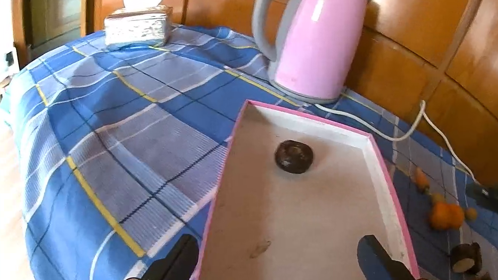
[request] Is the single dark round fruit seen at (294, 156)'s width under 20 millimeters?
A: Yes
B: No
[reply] B
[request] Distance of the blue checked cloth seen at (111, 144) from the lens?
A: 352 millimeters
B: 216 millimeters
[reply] B
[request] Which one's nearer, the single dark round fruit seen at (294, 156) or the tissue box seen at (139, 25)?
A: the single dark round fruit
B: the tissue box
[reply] A
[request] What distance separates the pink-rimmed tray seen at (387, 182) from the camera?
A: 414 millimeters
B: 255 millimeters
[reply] B
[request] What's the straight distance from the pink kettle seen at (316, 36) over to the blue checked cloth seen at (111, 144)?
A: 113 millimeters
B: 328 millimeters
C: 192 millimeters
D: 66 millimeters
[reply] B
